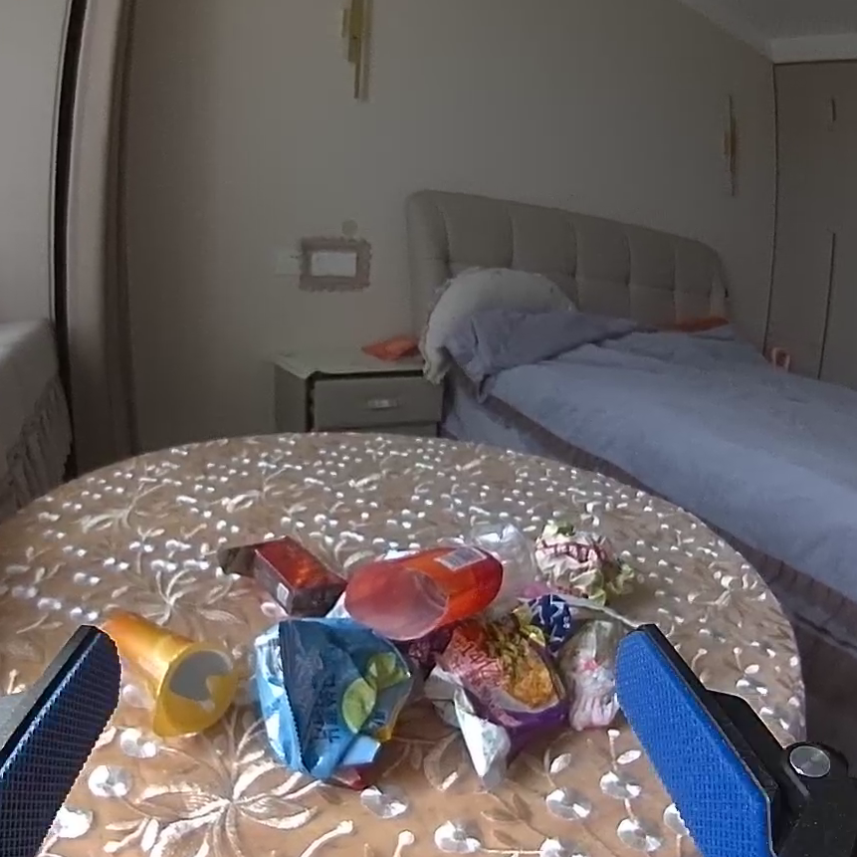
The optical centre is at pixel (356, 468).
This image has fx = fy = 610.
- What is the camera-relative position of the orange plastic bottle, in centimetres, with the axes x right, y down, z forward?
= (3.0, 6.1, 29.9)
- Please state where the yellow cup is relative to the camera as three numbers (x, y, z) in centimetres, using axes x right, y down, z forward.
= (-10.1, 10.7, 30.1)
